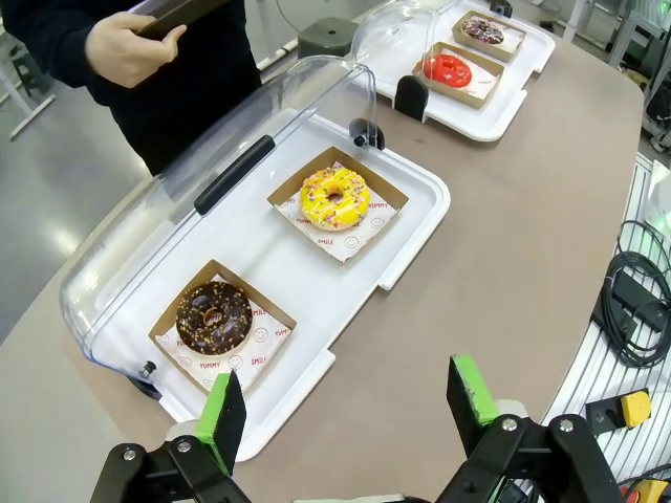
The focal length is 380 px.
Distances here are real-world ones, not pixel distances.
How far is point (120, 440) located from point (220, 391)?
41.3cm

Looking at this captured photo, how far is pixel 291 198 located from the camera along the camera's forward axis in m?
0.524

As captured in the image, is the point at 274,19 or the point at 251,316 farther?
the point at 274,19

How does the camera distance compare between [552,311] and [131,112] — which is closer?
[552,311]

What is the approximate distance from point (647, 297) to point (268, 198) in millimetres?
728

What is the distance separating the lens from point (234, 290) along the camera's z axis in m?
0.445

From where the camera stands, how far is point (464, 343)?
43.6cm

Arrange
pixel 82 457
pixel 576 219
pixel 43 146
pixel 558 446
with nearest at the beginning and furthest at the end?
1. pixel 558 446
2. pixel 82 457
3. pixel 576 219
4. pixel 43 146

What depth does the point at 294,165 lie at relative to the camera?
0.555 meters

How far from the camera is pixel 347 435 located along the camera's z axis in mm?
397

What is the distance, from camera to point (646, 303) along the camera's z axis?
0.561 meters

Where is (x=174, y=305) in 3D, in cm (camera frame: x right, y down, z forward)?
(-19.9, 6.1, 44.1)

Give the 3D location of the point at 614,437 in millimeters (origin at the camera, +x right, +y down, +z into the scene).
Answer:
(491, 317, 479)

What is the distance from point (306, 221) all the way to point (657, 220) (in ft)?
2.587

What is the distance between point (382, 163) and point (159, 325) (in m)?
0.375

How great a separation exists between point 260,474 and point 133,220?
308mm

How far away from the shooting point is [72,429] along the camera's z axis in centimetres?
40.2

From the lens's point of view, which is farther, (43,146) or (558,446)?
(43,146)

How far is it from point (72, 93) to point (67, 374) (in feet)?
8.767

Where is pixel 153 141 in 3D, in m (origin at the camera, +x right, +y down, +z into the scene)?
(-0.377, -0.239, 0.705)

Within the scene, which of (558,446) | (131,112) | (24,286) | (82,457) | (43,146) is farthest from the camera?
(43,146)

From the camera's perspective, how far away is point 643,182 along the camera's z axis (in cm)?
70.5

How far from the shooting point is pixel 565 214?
0.505m
